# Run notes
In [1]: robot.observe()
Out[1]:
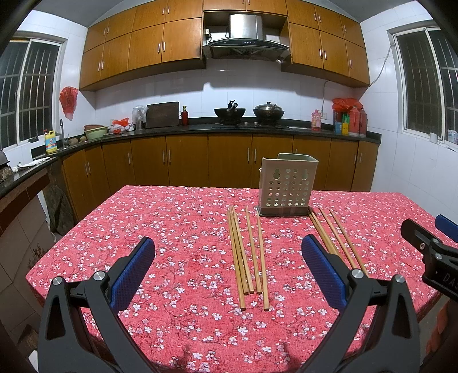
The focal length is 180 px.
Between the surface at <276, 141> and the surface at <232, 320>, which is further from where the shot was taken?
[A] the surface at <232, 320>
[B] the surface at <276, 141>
[B]

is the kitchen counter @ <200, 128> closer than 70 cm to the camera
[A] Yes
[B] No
[B]

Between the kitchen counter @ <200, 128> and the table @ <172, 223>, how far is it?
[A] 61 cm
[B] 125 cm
[B]

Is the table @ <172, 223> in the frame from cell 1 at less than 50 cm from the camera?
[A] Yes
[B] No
[A]

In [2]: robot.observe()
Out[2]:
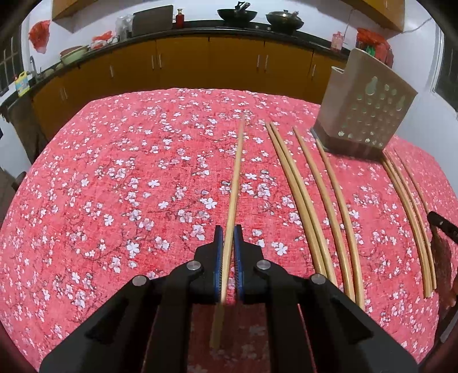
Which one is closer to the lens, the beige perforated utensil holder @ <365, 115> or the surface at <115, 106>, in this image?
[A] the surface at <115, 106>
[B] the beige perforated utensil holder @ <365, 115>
[B]

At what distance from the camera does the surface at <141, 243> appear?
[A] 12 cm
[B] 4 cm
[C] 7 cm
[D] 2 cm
[A]

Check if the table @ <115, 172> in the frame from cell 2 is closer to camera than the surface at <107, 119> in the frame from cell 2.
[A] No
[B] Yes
[B]

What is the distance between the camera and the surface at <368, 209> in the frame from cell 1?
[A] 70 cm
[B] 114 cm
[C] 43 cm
[C]

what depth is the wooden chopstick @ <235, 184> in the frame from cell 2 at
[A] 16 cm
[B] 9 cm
[A]

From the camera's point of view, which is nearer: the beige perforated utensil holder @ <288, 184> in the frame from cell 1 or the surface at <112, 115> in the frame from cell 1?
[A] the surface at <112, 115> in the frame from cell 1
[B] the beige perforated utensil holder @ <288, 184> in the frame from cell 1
[B]

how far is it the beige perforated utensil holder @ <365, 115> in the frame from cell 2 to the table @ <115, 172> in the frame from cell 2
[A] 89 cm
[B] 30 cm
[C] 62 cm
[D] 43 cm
[B]

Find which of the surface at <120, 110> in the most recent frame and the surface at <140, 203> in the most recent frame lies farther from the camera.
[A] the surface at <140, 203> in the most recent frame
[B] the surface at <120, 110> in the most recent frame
[B]

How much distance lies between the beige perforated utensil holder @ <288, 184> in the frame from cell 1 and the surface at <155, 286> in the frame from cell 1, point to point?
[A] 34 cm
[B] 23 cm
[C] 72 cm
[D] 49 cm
[A]

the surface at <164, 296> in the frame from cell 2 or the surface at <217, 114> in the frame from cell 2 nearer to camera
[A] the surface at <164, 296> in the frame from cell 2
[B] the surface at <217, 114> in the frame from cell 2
[A]

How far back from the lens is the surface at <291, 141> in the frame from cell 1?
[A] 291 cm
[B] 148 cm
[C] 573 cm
[B]

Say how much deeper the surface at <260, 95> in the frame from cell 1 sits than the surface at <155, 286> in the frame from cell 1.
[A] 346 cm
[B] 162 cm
[B]

